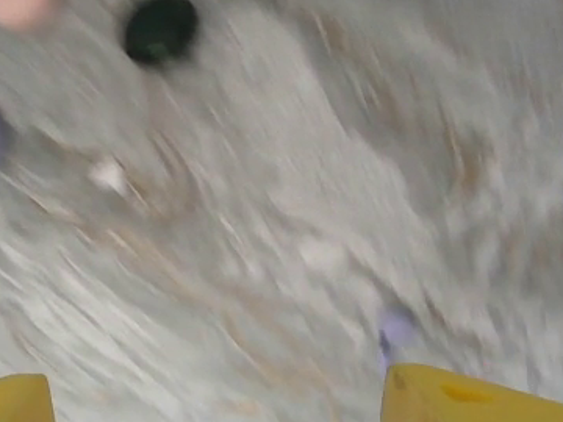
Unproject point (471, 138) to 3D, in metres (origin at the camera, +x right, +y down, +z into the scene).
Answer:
(0.095, -0.037, 0.318)

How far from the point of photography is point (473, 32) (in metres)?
0.323

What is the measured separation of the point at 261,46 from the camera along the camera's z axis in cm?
34.5

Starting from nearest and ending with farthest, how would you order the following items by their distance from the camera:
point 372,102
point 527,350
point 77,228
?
point 527,350 < point 372,102 < point 77,228

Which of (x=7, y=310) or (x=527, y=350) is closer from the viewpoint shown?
(x=527, y=350)

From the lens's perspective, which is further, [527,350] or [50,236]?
[50,236]

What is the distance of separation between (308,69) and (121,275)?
0.158m

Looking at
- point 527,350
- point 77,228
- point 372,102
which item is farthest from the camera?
point 77,228

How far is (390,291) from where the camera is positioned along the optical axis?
0.319 metres

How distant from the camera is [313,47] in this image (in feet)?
1.112

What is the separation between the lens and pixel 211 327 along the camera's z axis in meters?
0.334

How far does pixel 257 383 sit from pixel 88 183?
0.151 meters

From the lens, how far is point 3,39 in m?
0.381

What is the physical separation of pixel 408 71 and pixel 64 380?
25.9 centimetres

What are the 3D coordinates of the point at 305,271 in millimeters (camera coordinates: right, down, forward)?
(12, 31, 327)

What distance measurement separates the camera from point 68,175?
0.361m

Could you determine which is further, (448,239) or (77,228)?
(77,228)

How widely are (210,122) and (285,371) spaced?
0.141 meters

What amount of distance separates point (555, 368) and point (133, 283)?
0.710 ft

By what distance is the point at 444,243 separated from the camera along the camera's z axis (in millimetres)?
316

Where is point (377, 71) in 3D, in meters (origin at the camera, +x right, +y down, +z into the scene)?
(0.051, -0.075, 0.331)

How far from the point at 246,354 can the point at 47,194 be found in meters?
0.154

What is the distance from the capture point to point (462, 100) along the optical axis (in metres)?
0.321
